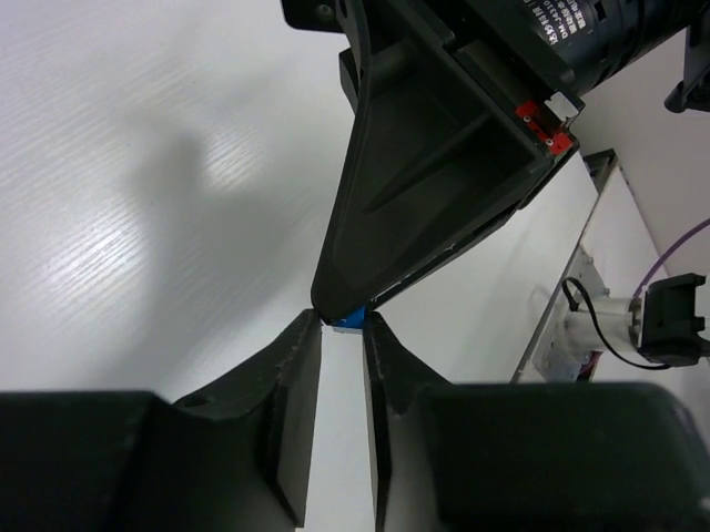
Checking: how far is the surface at (x=439, y=156) from my camera right now? Reply in plain English.
The z-distance from the camera to the surface at (x=439, y=156) is 0.140 m.
please estimate depth for the surface at (x=130, y=63)
Reply in plain English.
Measured from the camera, the surface at (x=130, y=63) is 0.270 m away.
What's the z-distance of the surface at (x=679, y=224) from the camera? Reply in plain English.
From the viewpoint of this photo, the surface at (x=679, y=224) is 0.704 m away.
